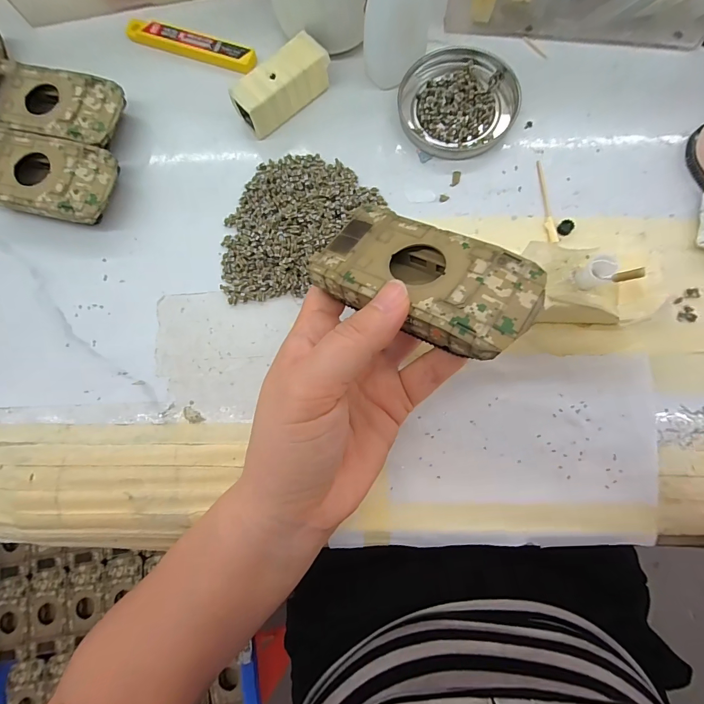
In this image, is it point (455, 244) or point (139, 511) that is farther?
point (139, 511)

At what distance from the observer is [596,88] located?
26.2cm

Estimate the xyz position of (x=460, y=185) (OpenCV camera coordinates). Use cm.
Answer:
(7.3, -11.2, 25.3)

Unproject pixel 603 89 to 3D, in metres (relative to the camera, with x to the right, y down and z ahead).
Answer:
(0.175, -0.182, 0.262)

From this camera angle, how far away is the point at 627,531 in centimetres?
20.6

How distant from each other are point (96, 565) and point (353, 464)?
0.512m

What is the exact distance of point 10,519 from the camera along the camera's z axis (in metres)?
0.225

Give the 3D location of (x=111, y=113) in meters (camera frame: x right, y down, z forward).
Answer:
(-0.163, -0.162, 0.256)

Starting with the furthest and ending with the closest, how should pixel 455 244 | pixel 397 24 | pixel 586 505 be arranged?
pixel 397 24, pixel 586 505, pixel 455 244

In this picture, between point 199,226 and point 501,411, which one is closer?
point 501,411

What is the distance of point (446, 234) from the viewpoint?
0.563 feet

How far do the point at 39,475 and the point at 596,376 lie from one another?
0.344 metres

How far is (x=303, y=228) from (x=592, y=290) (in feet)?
0.570

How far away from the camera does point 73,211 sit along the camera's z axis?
0.794ft

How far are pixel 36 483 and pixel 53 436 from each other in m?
0.029

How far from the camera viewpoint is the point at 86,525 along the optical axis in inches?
8.73

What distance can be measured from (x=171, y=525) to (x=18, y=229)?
0.766ft

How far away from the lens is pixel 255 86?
0.247 m

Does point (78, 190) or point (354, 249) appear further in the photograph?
point (78, 190)

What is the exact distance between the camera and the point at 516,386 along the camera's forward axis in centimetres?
22.4

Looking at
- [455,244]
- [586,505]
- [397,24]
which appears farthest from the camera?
[397,24]

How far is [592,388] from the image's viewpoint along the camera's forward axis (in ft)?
0.729

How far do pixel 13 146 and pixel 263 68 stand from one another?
175 millimetres
